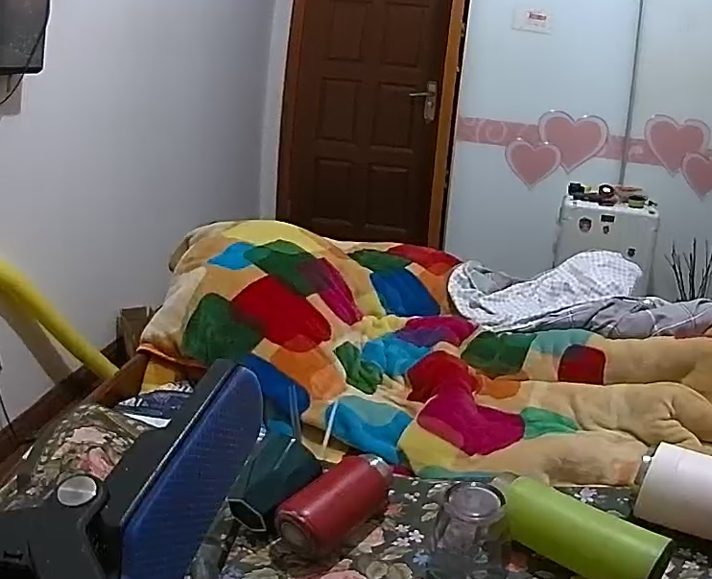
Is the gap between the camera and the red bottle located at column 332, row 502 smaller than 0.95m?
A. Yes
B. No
A
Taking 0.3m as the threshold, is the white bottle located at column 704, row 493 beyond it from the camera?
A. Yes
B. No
A
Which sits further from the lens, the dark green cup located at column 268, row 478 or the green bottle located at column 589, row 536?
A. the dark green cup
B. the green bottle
A
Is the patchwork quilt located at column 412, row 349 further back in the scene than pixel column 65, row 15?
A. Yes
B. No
B
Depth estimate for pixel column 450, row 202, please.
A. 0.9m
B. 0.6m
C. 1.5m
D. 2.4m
D
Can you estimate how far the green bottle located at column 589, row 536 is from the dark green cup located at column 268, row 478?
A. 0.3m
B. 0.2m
A
